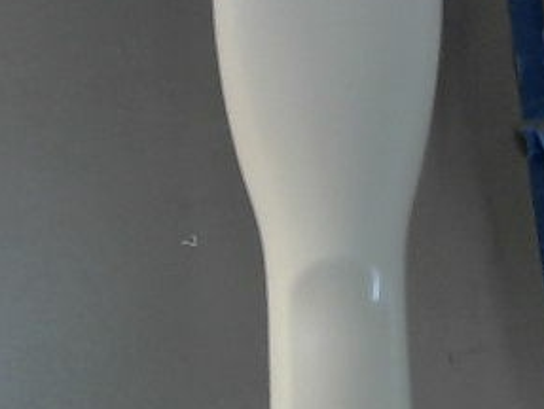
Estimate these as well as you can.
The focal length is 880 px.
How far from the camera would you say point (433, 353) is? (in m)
~0.269 metres
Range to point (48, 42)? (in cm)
~26.5 centimetres
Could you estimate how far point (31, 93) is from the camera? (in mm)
~266 millimetres
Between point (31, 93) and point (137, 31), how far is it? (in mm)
~37 millimetres
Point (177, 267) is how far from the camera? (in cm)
~27.0 centimetres
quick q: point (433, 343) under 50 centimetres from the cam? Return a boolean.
true
